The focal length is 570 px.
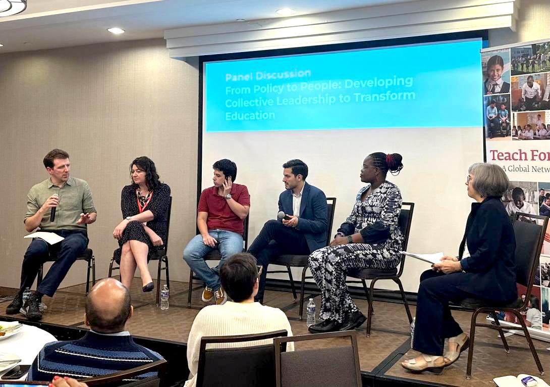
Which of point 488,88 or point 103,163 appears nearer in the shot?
point 488,88

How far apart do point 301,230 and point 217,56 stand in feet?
7.23

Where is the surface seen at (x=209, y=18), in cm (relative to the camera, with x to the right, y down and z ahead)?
(-59, -157, 509)

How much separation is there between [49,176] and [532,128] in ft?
16.4

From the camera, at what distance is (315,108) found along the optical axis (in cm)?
516

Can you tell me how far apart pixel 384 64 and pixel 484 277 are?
2.43 metres

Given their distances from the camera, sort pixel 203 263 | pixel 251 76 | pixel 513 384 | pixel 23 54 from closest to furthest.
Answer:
pixel 513 384
pixel 203 263
pixel 251 76
pixel 23 54

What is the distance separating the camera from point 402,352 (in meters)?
3.45

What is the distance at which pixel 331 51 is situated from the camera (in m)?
5.09

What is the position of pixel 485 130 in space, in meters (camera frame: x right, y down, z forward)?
(1.56, -0.47, 4.20)

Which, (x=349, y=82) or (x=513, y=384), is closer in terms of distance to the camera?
(x=513, y=384)

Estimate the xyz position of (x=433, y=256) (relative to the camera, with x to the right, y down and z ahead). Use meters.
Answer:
(0.93, 0.37, 3.32)

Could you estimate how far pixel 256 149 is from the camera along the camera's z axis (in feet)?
17.7

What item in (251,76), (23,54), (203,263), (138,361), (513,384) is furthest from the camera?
(23,54)

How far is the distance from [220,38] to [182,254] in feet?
7.13

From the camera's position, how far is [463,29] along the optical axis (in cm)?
437

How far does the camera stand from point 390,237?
3.93 m

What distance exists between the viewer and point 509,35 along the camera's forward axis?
14.5 ft

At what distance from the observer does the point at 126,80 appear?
6016 millimetres

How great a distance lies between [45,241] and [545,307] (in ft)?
12.1

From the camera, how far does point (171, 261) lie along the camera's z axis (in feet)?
19.1

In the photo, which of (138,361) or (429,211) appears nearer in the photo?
(138,361)

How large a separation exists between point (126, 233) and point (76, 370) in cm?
284
